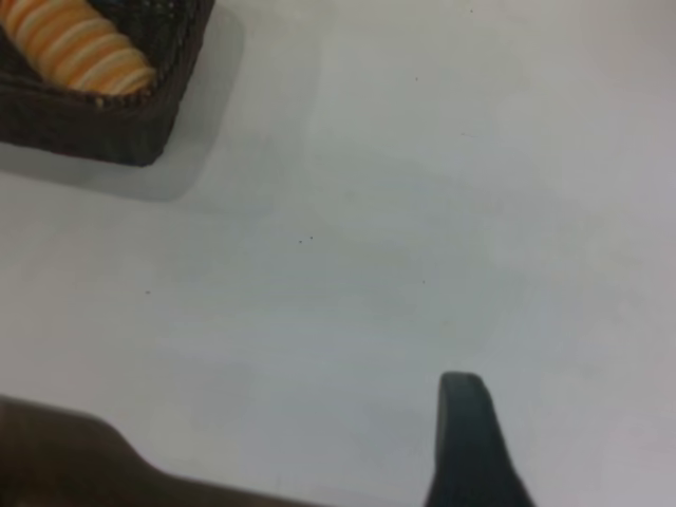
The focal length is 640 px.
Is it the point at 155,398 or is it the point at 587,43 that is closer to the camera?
the point at 155,398

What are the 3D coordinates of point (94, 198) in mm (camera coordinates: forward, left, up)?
(468, 172, 44)

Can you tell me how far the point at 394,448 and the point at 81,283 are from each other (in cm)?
23.5

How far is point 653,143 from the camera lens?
0.53 m

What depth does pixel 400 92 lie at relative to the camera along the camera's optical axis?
535mm

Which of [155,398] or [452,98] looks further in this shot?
[452,98]

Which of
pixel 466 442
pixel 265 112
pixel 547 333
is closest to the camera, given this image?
pixel 466 442

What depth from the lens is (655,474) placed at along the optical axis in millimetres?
415

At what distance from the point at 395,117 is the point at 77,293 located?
0.28 metres

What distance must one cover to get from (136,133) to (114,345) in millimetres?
139

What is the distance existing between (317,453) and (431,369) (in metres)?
0.09

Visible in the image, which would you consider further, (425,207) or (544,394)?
(425,207)

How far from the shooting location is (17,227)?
17.83 inches

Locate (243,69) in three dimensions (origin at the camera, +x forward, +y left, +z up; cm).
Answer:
(53.1, 7.3, 15.6)

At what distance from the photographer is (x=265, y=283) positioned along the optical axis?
1.475ft

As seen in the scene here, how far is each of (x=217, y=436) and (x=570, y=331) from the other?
0.25 meters

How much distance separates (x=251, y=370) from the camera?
42.2cm

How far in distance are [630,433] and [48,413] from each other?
372 mm

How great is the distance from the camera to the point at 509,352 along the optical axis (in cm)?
44.3

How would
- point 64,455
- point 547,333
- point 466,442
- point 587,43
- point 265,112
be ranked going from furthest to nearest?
point 587,43 → point 265,112 → point 547,333 → point 64,455 → point 466,442

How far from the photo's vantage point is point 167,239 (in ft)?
1.50

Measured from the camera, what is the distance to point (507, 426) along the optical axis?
420 mm

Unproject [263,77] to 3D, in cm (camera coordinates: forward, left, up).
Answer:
(52.9, 5.6, 14.9)
